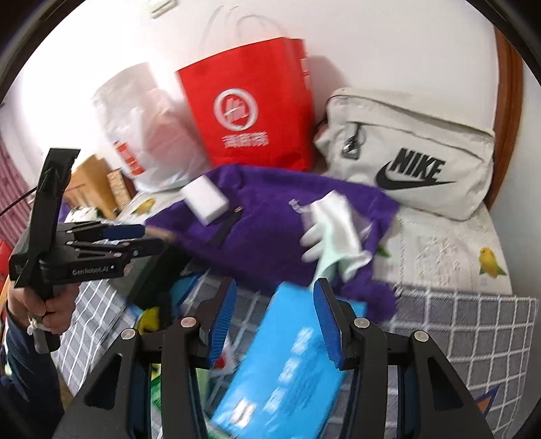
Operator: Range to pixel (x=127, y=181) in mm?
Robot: 738
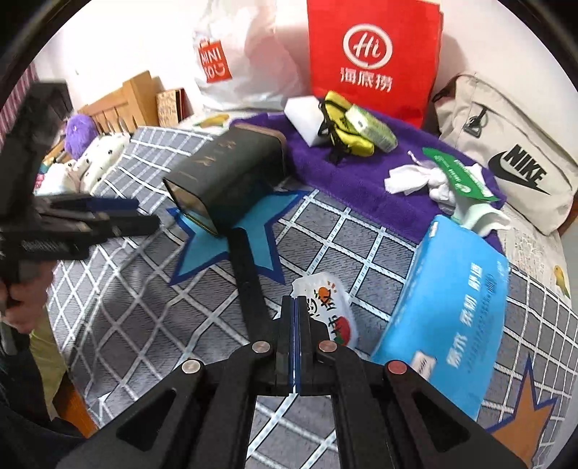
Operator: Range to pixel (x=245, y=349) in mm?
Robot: 77
